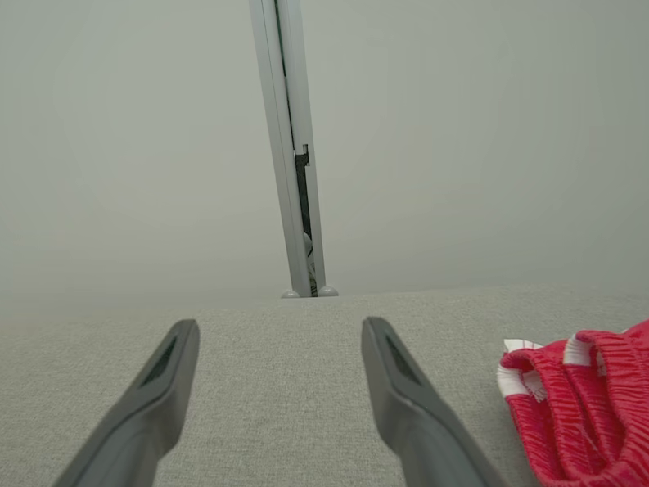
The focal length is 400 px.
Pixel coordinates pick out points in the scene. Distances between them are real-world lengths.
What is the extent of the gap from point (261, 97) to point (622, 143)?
549 mm

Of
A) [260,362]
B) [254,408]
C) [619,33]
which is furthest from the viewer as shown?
[619,33]

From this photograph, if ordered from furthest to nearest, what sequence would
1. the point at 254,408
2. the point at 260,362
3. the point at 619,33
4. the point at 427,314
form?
1. the point at 619,33
2. the point at 427,314
3. the point at 260,362
4. the point at 254,408

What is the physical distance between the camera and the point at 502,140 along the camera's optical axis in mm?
673

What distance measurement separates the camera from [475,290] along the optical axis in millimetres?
458

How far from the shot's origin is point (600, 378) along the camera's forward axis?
22.1 centimetres

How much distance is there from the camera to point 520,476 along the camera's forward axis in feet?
0.72

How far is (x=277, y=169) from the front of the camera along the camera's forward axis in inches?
27.66

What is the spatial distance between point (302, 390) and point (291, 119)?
50.3 cm

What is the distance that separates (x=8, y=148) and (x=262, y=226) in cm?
47.5

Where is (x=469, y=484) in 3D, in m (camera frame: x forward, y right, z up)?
(0.063, 0.023, -0.039)

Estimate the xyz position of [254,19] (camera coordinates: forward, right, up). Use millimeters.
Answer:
(638, -107, 336)

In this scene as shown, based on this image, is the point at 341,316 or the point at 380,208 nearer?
the point at 341,316

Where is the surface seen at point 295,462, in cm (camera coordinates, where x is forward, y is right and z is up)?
(23.5, -1.8, -13.6)

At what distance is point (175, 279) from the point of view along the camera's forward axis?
0.75m

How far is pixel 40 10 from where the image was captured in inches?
24.29

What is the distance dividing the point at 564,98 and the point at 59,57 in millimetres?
781

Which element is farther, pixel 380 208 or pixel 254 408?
pixel 380 208

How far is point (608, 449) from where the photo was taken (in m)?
0.18

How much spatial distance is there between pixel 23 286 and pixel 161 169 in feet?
1.32

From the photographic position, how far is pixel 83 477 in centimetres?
5.8

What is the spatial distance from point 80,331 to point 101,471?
0.44 meters

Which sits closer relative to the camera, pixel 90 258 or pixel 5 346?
pixel 5 346
